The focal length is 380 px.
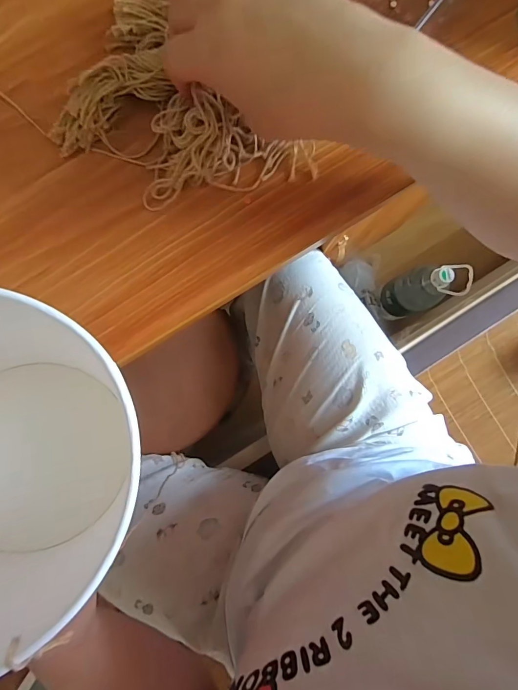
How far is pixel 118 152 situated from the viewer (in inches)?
12.12

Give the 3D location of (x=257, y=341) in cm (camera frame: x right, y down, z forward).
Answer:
(-0.2, -0.6, 58.5)

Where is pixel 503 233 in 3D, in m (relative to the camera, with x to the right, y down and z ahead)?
(0.174, -0.080, 0.270)

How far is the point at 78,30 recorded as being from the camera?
0.311 m

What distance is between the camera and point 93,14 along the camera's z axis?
1.033ft

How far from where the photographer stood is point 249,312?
597 millimetres

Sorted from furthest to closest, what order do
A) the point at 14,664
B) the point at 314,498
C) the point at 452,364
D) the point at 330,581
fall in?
the point at 452,364
the point at 314,498
the point at 330,581
the point at 14,664

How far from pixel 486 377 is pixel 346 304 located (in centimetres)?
32.4

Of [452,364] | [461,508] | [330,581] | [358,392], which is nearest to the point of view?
[461,508]

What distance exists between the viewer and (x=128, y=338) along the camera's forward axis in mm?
301

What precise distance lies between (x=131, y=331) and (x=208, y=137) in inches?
6.09

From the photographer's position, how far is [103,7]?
317mm

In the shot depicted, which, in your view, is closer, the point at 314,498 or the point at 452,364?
the point at 314,498

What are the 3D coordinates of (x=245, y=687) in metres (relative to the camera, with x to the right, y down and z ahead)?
(-0.010, 0.251, 0.277)

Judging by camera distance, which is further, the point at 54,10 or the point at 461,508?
the point at 54,10

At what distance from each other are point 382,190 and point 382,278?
0.813 meters

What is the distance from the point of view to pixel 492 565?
0.229m

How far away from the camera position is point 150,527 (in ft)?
1.621

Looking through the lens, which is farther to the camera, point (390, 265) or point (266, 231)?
point (390, 265)

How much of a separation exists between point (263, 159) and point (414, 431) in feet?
1.267

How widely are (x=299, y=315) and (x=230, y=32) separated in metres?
0.361

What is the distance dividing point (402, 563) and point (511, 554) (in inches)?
3.02

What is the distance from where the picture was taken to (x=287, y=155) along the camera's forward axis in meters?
0.310
